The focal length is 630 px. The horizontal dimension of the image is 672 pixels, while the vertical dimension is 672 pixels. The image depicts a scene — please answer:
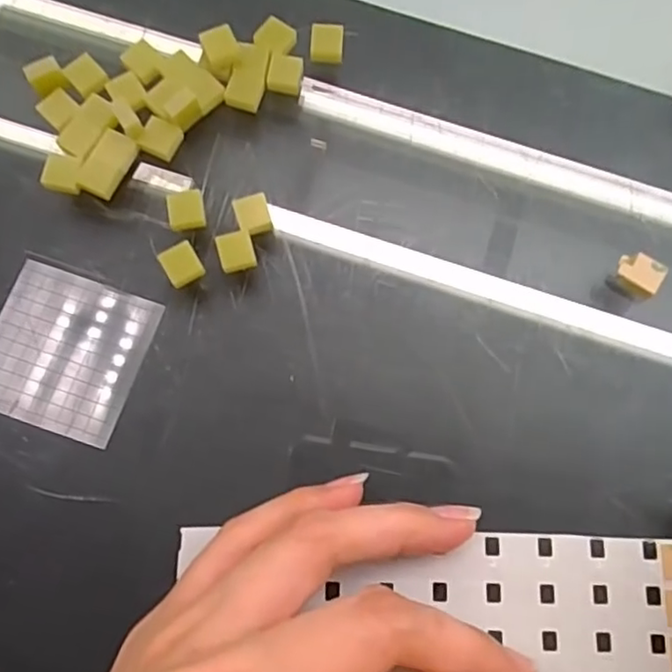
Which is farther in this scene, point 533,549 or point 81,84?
point 81,84

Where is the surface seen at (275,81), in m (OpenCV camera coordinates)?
(-0.019, -0.082, 0.203)

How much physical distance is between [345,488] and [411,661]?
0.149 ft

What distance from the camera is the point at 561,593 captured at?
170 mm

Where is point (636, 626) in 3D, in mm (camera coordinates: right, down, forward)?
(81, 78, 168)

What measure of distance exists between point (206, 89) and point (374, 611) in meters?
0.158

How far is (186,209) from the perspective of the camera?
0.189 metres

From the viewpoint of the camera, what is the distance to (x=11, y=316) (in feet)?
7.350

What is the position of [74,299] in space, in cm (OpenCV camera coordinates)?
(-97.2, -13.6, 233.0)

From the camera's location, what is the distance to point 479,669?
0.471 feet

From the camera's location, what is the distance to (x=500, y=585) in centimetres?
17.0

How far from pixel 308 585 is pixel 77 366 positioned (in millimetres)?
2470

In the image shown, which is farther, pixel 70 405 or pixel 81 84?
pixel 70 405

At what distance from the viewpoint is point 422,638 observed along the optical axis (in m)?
0.137

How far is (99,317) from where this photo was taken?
239.7cm

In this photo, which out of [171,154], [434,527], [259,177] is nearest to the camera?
[434,527]

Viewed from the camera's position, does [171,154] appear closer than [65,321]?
Yes

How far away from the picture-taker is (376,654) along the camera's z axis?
0.432 ft

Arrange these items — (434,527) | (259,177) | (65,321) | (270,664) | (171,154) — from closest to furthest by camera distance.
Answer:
(270,664) < (434,527) < (171,154) < (259,177) < (65,321)

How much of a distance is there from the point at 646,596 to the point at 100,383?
2450 millimetres

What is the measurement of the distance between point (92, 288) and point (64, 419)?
0.516 meters

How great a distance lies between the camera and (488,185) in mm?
965

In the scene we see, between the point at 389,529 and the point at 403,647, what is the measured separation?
28mm
